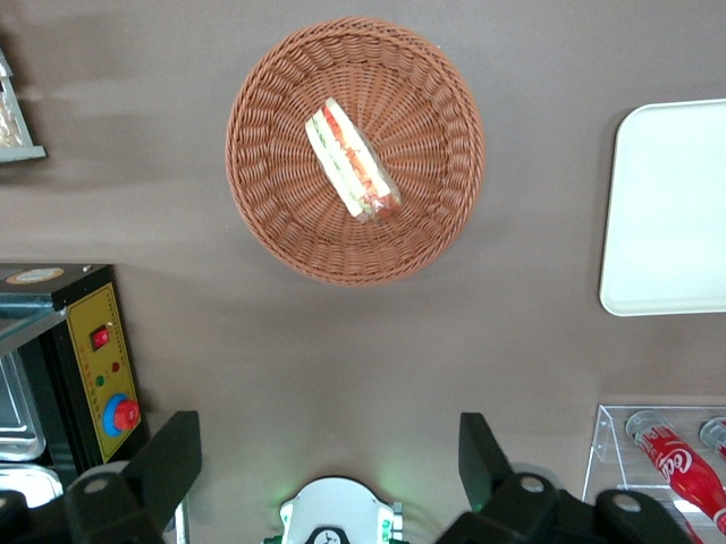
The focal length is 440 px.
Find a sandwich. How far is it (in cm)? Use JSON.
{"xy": [353, 160], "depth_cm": 45.3}
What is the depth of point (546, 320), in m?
0.605
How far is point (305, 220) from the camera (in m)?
0.566
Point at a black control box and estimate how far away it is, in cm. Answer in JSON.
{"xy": [98, 362], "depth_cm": 58.1}
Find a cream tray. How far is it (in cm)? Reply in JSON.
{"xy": [669, 203], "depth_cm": 54.1}
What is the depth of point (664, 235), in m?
0.555
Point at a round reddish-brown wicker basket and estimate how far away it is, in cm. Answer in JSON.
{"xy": [273, 215], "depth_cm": 55.1}
